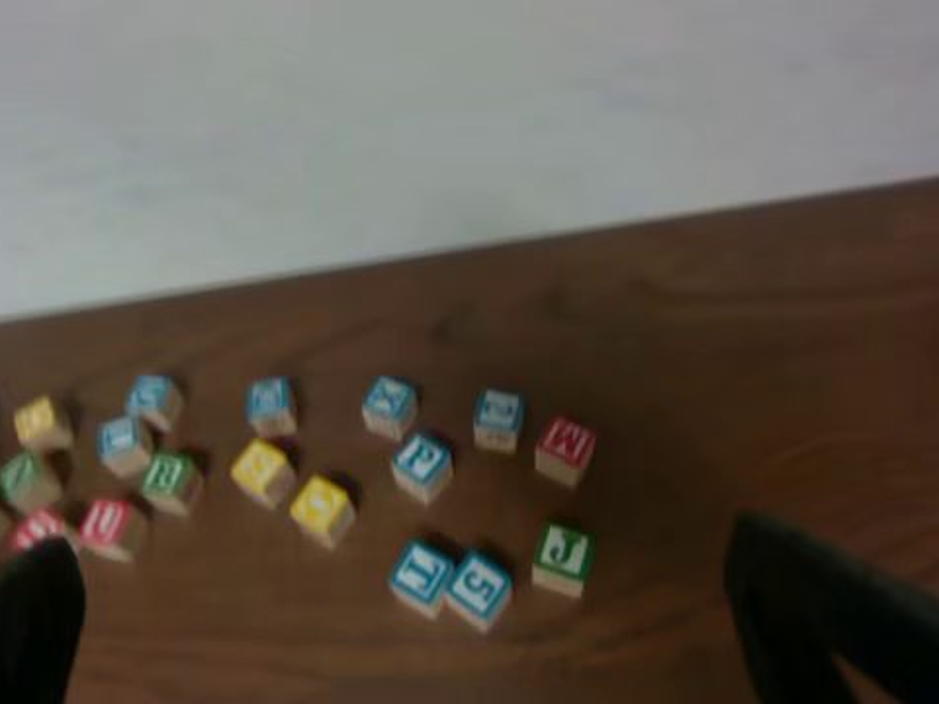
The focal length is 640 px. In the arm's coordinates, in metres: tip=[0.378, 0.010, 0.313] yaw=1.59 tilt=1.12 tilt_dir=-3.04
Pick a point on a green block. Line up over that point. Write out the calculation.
Green block: pixel (564, 550)
Where the gripper would land: below the picture
Offset right in the picture ≈ 0.058 m
Offset up in the picture ≈ 0.113 m
Picture right, in the arm's axes = (cos(yaw), sin(yaw)) = (cos(1.59), sin(1.59)) = (-0.019, 1.000)
Picture up, in the arm's axes = (-sin(yaw), cos(yaw)) = (-1.000, -0.019)
Move = offset right × picture right + offset up × picture up = 0.058 × (-0.019, 1.000) + 0.113 × (-1.000, -0.019) = (-0.114, 0.056) m
New position = tip + move = (0.378, 0.010) + (-0.114, 0.056) = (0.264, 0.066) m
Length of the move = √((-0.114)² + 0.056²) = 0.127 m
Lined up before moving (within 0.02 m)? 0.127 ≥ 0.02, so no
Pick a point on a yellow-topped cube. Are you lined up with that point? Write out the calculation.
Yellow-topped cube: pixel (321, 509)
Where the gripper would land: below the picture
Offset right in the picture ≈ -0.092 m
Offset up in the picture ≈ 0.149 m
Picture right, in the arm's axes = (cos(yaw), sin(yaw)) = (cos(1.59), sin(1.59)) = (-0.019, 1.000)
Picture up, in the arm's axes = (-sin(yaw), cos(yaw)) = (-1.000, -0.019)
Move = offset right × picture right + offset up × picture up = -0.092 × (-0.019, 1.000) + 0.149 × (-1.000, -0.019) = (-0.147, -0.095) m
New position = tip + move = (0.378, 0.010) + (-0.147, -0.095) = (0.231, -0.085) m
Length of the move = √((-0.147)² + (-0.095)²) = 0.175 m
Lined up (within 0.02 m)? 0.175 ≥ 0.02, so no
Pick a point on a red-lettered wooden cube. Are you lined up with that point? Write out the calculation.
Red-lettered wooden cube: pixel (564, 448)
Where the gripper would land: below the picture
Offset right in the picture ≈ 0.068 m
Offset up in the picture ≈ 0.180 m
Picture right, in the arm's axes = (cos(yaw), sin(yaw)) = (cos(1.59), sin(1.59)) = (-0.019, 1.000)
Picture up, in the arm's axes = (-sin(yaw), cos(yaw)) = (-1.000, -0.019)
Move = offset right × picture right + offset up × picture up = 0.068 × (-0.019, 1.000) + 0.180 × (-1.000, -0.019) = (-0.181, 0.065) m
New position = tip + move = (0.378, 0.010) + (-0.181, 0.065) = (0.197, 0.075) m
Length of the move = √((-0.181)² + 0.065²) = 0.192 m
Lined up (within 0.02 m)? 0.192 ≥ 0.02, so no
